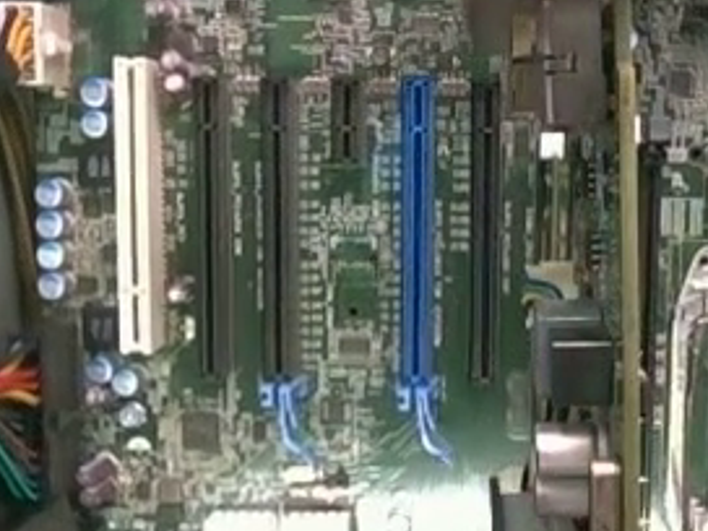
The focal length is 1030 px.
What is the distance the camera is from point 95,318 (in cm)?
32.1

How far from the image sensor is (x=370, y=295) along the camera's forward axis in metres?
0.313

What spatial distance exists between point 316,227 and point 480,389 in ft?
0.228

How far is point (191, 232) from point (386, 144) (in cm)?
6.4

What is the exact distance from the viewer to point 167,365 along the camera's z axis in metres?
0.323

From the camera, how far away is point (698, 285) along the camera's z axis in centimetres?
29.7

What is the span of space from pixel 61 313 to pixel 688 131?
197 millimetres

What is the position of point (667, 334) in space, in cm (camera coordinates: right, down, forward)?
(9.5, 2.1, 30.2)

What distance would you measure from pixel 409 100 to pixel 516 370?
8.7 centimetres

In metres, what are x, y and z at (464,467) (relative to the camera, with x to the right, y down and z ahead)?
(0.034, 0.062, 0.314)

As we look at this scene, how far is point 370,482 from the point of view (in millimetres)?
318

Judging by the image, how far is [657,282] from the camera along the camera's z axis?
0.982 ft

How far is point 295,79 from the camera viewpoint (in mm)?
310

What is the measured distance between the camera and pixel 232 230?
315mm

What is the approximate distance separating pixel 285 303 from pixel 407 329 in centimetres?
3.8

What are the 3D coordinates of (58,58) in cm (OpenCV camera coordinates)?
(-8.4, -5.9, 30.7)

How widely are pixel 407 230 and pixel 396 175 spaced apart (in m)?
0.018

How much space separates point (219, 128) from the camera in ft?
1.009
